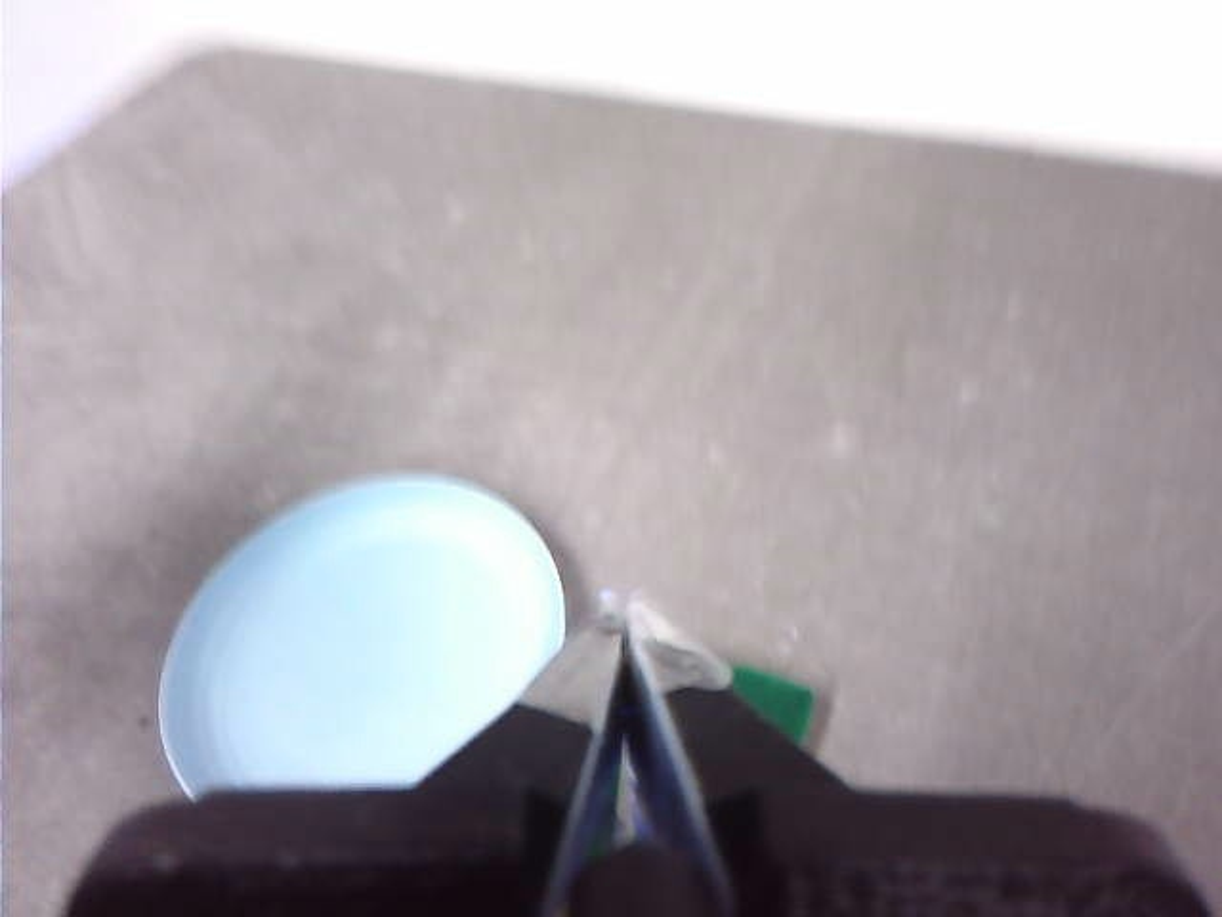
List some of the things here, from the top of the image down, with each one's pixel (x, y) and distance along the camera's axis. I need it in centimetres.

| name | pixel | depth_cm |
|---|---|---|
| light blue plate | [365, 633] | 45.2 |
| green block | [787, 705] | 38.1 |

